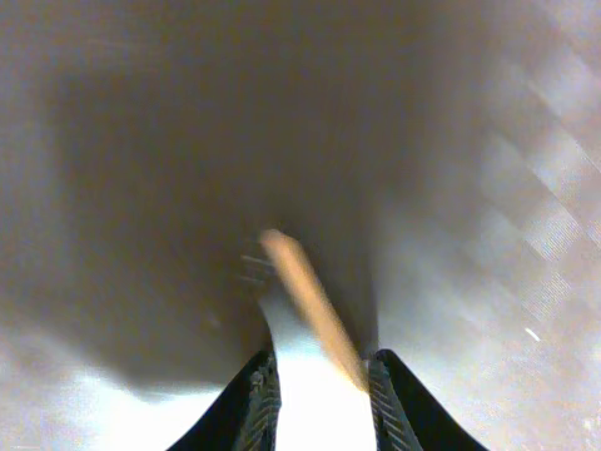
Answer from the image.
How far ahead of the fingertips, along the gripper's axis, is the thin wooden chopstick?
0.6 cm
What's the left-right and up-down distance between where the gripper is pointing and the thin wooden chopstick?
left: 0.2 cm and up: 1.4 cm
